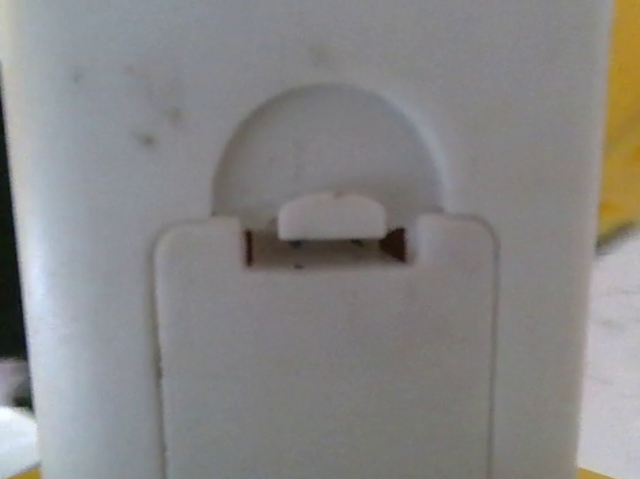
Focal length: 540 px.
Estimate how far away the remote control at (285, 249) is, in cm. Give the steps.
Physical span: about 5.3 cm
Edge pixels: (19, 249), (591, 249)
Span in pixels = 591 - 19 = 572 px
Distance = focal length * physical span / span in pixels = 540 * 5.3 / 572 = 5.0 cm
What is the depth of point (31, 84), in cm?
4.4
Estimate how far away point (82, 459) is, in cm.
4.8
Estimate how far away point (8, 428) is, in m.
0.25
